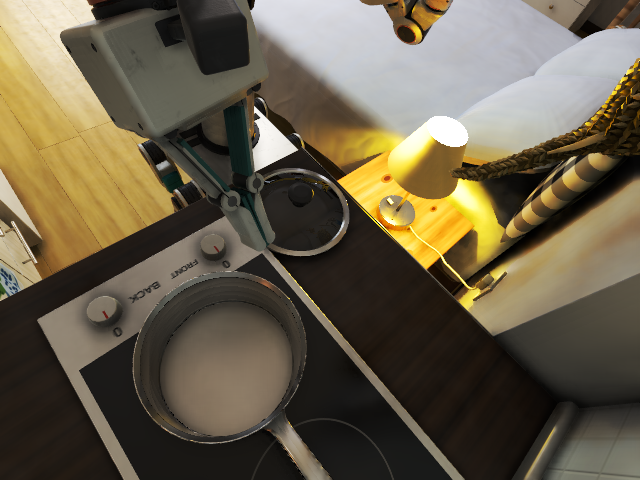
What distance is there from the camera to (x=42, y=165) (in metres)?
1.571

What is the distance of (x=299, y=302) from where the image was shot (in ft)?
1.650

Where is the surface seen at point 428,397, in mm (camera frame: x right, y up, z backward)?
(149, -216, -472)

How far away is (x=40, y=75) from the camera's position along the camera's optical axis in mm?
1840

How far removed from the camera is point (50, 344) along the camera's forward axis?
42.2 cm

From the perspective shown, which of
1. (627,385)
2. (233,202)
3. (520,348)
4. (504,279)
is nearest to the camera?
(233,202)

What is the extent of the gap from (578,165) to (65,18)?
2788 mm

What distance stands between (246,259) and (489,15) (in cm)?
204.4

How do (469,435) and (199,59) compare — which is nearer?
(199,59)

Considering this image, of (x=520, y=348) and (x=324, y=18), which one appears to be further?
(x=324, y=18)

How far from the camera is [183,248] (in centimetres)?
51.4

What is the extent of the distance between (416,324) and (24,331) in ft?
1.719

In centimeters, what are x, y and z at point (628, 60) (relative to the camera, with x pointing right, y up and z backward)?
(116.8, 67.9, -130.1)

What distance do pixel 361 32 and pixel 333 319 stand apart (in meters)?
1.452

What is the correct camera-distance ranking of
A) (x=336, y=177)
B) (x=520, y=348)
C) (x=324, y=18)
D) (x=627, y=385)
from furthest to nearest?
1. (x=336, y=177)
2. (x=324, y=18)
3. (x=520, y=348)
4. (x=627, y=385)

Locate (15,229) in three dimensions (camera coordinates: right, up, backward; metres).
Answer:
(-0.996, 0.034, -1.124)

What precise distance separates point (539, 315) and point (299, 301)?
324mm

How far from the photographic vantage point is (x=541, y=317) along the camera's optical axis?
0.449m

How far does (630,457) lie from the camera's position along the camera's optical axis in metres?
0.353

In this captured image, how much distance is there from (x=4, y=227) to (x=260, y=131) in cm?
91.1

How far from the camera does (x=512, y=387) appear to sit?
0.499m

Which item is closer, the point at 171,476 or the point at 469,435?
the point at 171,476

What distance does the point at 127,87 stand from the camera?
182mm
